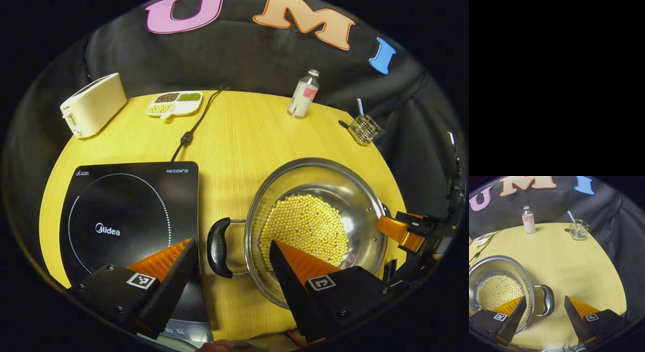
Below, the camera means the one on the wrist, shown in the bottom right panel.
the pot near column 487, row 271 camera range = 0.188 m
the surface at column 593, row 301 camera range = 0.198 m
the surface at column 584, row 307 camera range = 0.099 m
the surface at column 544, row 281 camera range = 0.235 m
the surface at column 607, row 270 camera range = 0.281 m
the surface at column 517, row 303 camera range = 0.105 m
